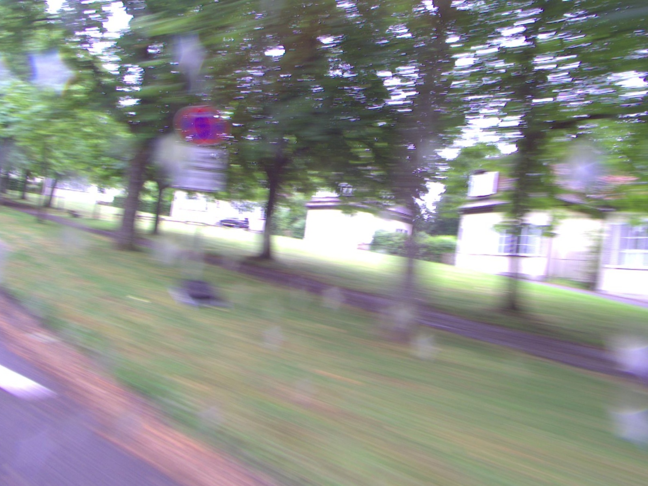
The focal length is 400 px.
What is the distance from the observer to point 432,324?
704 centimetres

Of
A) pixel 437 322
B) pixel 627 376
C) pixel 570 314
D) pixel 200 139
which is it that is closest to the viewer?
pixel 627 376

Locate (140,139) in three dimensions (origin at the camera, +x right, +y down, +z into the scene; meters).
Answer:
(-4.11, -2.24, 9.32)

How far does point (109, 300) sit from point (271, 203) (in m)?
9.09

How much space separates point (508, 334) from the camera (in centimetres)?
686

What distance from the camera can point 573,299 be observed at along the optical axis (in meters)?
12.0

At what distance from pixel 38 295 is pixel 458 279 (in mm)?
13211

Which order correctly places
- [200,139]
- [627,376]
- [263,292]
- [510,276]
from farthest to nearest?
[510,276], [263,292], [200,139], [627,376]

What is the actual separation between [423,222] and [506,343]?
2710 millimetres

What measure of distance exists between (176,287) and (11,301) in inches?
104

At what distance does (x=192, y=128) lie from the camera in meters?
6.52

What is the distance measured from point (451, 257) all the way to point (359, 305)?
21.9 metres

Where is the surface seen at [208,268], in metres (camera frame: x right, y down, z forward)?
(-2.87, 0.63, 10.19)

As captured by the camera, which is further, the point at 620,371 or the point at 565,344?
the point at 565,344

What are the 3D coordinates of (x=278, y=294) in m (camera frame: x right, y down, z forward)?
(-0.86, 0.94, 7.64)

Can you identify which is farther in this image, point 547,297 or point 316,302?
point 547,297

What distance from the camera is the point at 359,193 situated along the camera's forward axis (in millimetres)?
16642

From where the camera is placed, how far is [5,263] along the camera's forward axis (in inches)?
353

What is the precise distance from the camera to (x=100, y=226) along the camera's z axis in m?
24.0

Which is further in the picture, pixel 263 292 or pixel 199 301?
pixel 263 292

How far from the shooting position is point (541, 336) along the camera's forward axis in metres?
7.16

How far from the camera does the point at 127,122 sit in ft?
33.4

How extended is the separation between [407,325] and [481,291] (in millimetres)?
8694
